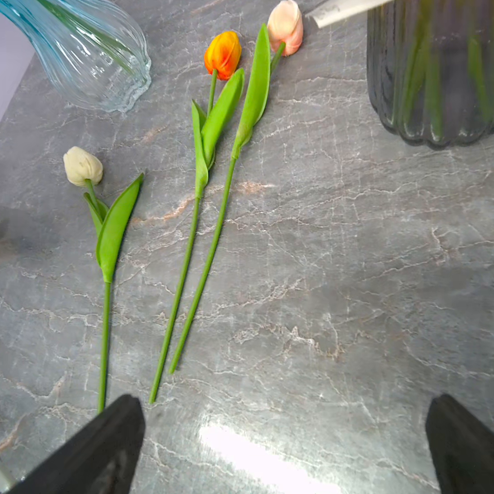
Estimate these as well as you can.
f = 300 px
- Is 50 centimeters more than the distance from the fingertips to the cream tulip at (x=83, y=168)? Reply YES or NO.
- YES
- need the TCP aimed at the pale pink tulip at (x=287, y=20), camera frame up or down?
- up
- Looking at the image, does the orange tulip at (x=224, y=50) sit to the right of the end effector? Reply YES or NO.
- NO
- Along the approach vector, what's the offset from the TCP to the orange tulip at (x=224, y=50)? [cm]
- 28.4 centimeters
